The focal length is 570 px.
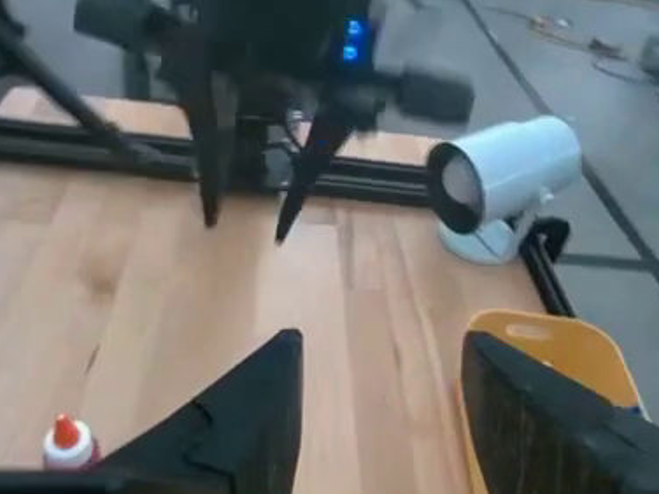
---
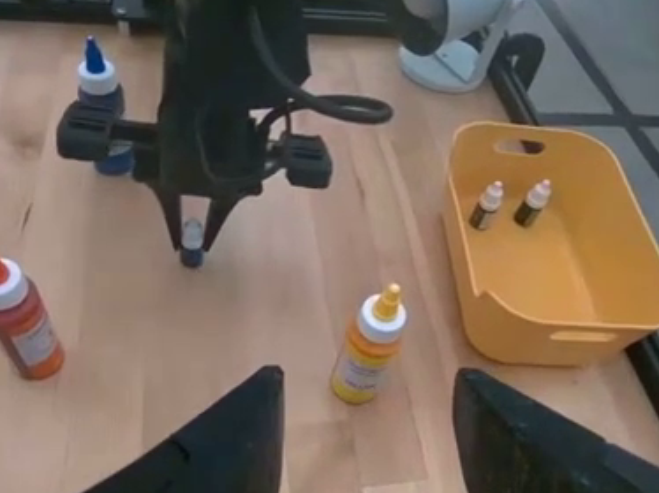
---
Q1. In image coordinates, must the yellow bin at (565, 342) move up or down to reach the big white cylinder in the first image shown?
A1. Up.

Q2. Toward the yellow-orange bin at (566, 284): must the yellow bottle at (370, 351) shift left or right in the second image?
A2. Right.

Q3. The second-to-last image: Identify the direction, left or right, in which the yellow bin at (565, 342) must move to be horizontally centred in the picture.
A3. Left.

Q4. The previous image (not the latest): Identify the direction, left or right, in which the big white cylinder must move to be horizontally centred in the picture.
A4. Left.

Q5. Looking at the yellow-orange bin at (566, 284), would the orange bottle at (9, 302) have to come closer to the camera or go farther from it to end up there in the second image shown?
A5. Farther.

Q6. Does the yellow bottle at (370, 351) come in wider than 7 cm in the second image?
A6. Nope.

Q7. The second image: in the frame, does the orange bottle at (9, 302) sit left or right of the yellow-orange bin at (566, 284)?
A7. Left.

